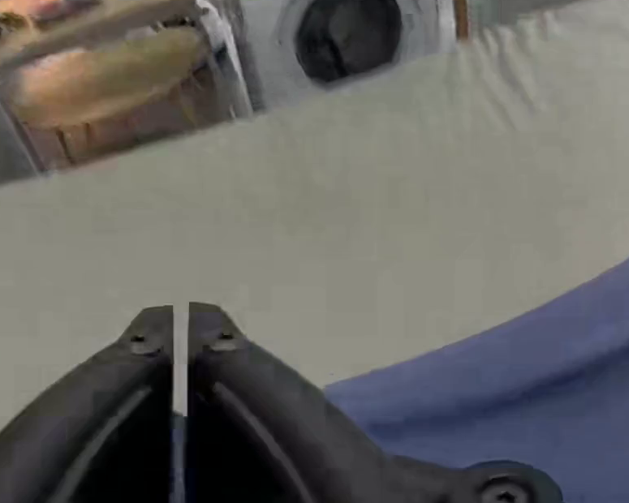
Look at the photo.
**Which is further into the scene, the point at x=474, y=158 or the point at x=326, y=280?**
It would be the point at x=474, y=158.

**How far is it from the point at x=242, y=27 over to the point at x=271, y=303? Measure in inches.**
Somewhere around 35.4 inches.

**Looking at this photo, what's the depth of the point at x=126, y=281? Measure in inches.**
The point at x=126, y=281 sits about 23.2 inches away.

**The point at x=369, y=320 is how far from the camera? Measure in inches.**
Roughly 20.3 inches.

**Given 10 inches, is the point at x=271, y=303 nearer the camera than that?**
no

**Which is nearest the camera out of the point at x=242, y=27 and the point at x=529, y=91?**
The point at x=529, y=91, by the look of it.

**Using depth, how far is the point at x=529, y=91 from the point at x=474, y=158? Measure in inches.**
Best guess: 8.4 inches.

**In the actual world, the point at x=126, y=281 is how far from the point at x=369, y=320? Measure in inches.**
Roughly 12.5 inches in a straight line.

